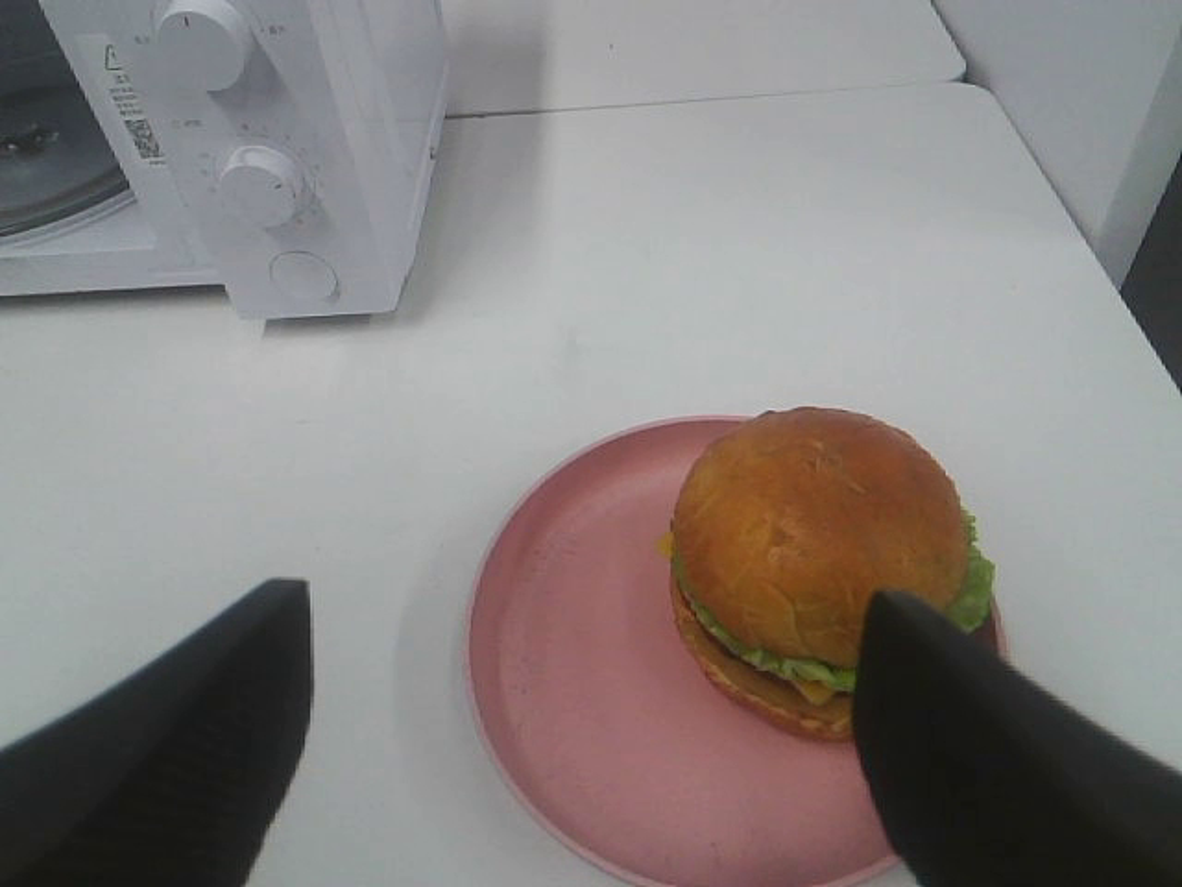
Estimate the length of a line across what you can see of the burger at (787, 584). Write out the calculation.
Physical size ~ 11.7 cm
Opposite edges: (696, 661), (936, 461)
Size in pixels = sqrt((936 - 696)**2 + (661 - 461)**2) = 312 px
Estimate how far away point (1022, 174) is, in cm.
60.5
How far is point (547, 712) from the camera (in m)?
0.366
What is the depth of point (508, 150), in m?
0.672
